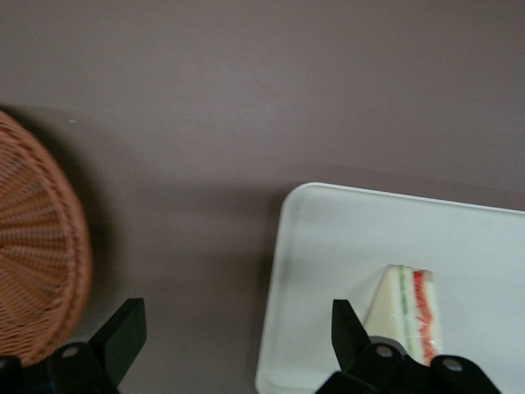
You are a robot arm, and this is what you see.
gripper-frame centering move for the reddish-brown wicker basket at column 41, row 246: 21.8 cm to the left / 2.2 cm down
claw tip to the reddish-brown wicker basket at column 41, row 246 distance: 27.3 cm
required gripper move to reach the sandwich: 16.3 cm to the right / 8.3 cm down / 14.8 cm forward
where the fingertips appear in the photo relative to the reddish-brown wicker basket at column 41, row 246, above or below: below
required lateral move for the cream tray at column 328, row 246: right
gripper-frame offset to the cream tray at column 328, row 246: 8.3 cm to the right / 2.8 cm down / 18.1 cm forward
